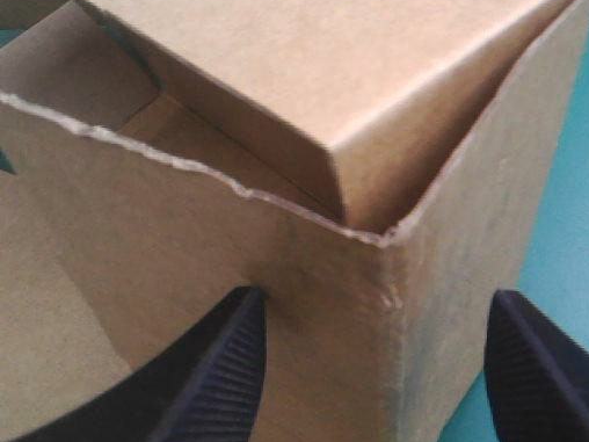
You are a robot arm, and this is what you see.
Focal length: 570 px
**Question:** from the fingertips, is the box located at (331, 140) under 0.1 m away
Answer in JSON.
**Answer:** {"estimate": true}

